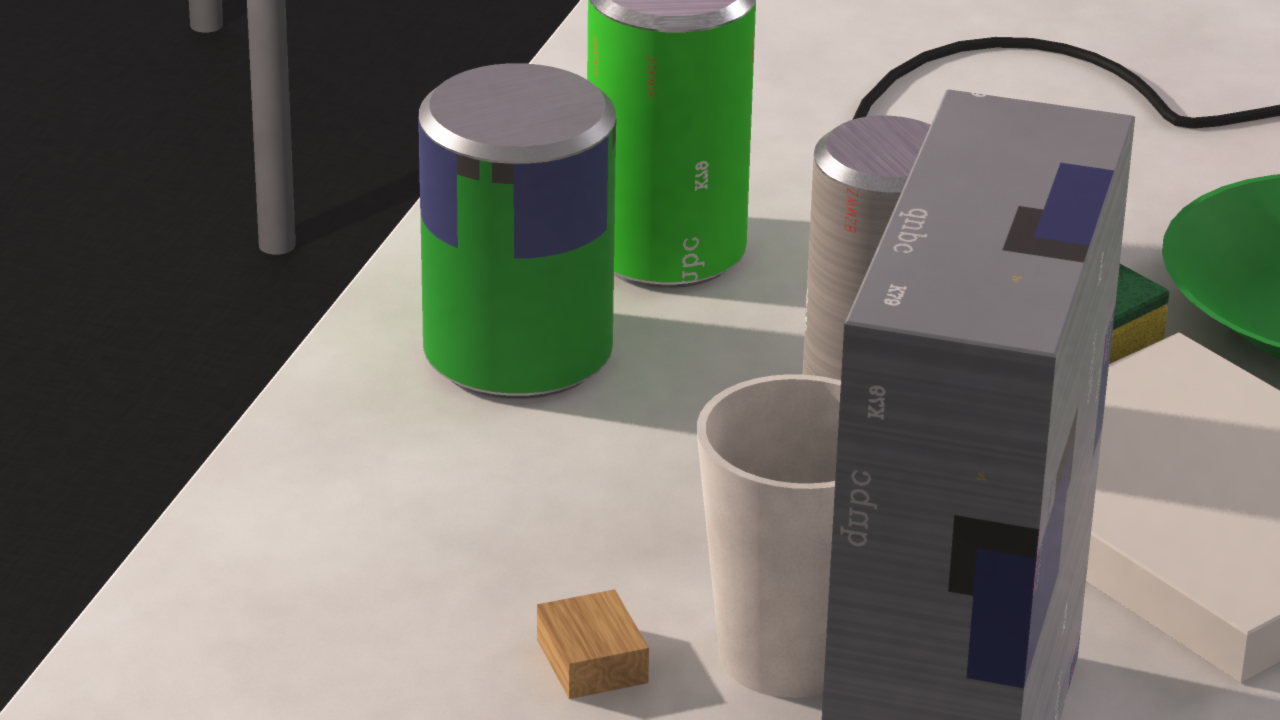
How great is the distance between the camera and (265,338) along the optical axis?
2.514m

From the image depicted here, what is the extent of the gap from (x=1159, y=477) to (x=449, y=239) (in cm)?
27.7

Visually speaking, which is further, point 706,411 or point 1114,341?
point 1114,341

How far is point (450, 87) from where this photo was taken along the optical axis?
1298mm

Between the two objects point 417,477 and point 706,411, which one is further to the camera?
point 417,477

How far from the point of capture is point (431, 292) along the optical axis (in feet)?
4.301

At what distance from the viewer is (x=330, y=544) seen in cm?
123.6

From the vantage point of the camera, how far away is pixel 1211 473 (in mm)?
1245

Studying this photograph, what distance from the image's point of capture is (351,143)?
2766mm

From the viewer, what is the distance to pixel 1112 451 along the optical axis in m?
1.256

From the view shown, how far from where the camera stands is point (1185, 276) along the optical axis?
1365 millimetres

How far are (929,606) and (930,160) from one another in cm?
13.8

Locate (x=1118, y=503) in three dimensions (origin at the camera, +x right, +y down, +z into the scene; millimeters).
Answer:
(171, 51, 1228)

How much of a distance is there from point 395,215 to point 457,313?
1376 millimetres

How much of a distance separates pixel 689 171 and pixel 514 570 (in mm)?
210

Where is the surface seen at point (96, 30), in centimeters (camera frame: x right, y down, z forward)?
(-46.2, -28.0, 292.7)

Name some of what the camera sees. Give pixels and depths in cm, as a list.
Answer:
- can (517, 229): 127.4 cm
